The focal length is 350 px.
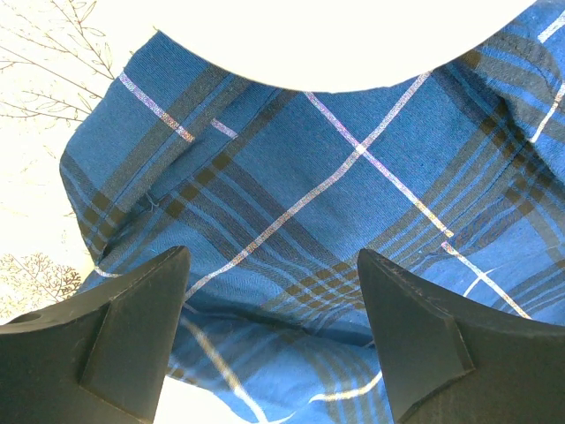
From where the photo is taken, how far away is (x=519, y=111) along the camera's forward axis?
0.128 m

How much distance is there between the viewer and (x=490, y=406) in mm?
63

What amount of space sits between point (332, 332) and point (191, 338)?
0.304ft

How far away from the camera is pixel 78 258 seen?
0.181m

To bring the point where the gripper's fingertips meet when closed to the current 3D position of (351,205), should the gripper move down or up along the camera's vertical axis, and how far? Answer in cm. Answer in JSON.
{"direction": "up", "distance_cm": 2.2}

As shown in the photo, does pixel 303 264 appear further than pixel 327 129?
Yes

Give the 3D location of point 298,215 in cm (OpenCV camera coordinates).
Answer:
(1.1, 0.0, 16.1)

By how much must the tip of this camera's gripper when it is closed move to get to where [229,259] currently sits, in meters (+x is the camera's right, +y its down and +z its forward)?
(-0.021, 0.004, 0.021)

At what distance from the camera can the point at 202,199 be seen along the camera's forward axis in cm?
15.5

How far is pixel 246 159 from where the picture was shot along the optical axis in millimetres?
149

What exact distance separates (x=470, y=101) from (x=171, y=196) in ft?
0.461

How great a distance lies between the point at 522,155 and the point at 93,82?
0.199 metres

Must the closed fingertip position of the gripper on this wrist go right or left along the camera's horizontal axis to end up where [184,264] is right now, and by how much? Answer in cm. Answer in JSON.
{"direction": "left", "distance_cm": 3.7}

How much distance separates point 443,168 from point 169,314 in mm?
134

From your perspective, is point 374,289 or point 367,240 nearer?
point 374,289

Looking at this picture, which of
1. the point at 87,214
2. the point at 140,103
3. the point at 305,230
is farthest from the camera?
the point at 305,230

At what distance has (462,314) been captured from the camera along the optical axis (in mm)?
78

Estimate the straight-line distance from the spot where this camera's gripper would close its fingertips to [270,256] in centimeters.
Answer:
2.0

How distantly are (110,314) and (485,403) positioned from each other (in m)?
0.081

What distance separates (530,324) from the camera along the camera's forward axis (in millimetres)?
70

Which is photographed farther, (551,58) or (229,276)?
(229,276)

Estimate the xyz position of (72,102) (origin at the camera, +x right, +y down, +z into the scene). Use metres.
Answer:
(-0.085, -0.047, 0.143)

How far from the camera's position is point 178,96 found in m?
0.117

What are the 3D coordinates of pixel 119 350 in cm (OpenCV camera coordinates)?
(-3.9, 3.4, 8.6)

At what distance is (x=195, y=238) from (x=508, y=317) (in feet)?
0.415

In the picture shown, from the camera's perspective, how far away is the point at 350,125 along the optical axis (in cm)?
14.7

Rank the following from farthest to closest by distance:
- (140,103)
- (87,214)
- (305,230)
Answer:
(305,230) > (87,214) > (140,103)
